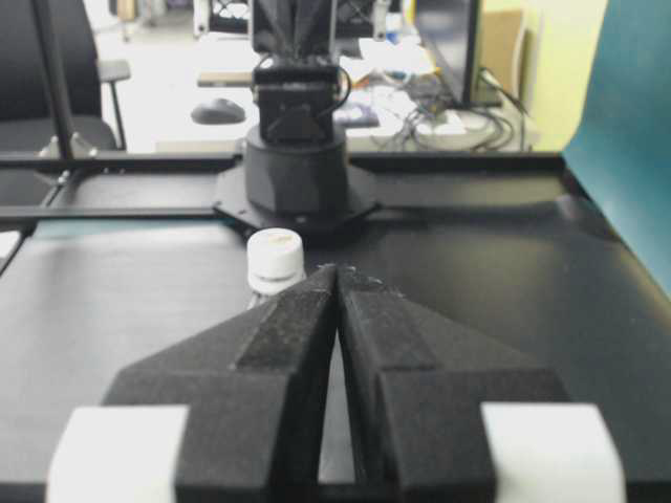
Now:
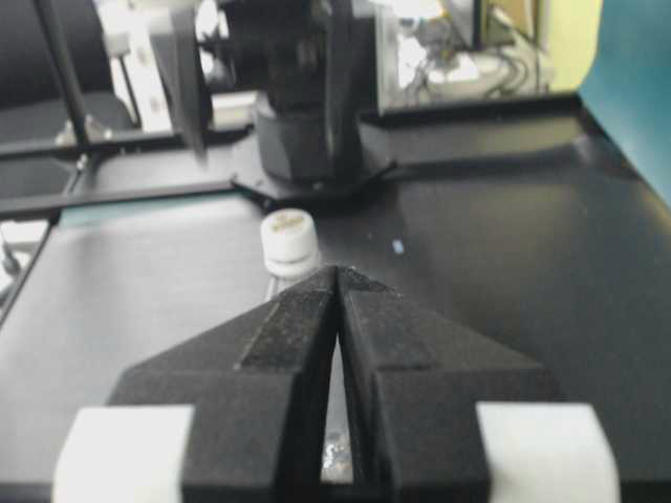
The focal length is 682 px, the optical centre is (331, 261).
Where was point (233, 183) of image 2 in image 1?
[216, 210]
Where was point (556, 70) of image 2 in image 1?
[539, 133]
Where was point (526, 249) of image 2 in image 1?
[505, 298]
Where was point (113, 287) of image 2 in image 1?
[84, 301]
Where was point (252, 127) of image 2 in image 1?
[240, 157]
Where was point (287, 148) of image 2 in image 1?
[275, 178]
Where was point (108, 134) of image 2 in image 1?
[93, 152]
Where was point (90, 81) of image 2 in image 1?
[79, 104]
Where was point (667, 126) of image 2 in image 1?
[648, 189]
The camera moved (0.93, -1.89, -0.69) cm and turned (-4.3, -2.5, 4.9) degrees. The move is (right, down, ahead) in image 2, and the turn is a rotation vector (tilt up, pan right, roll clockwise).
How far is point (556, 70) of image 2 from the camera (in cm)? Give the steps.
Same point in image 1: (539, 133)
Lens distortion: small
Without the rotation = (539, 133) rotated by (4.3, 2.5, -4.9) degrees = (562, 58)
Shift in y = 58 − 70 = -12 px
Pixels from centre = 58 − 261 = -203 px
Depth = (focal length × move down − pixels from centre × move ahead) / shift = (682 × (-1.89) − (-203) × (-0.69)) / (-12) = (-1288.98 − 140.07) / (-12) = -1429.05 / (-12) = 119.1 cm
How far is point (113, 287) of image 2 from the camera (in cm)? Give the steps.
Same point in image 1: (84, 301)
Lens distortion: small
Without the rotation = (84, 301) rotated by (4.3, 2.5, -4.9) degrees = (120, 269)
Shift in y = 269 − 287 = -18 px
Pixels from centre = 269 − 261 = 8 px
Depth = (focal length × move down − pixels from centre × move ahead) / shift = (682 × (-1.89) − 8 × (-0.69)) / (-18) = (-1288.98 − (-5.52)) / (-18) = -1283.46 / (-18) = 71.3 cm
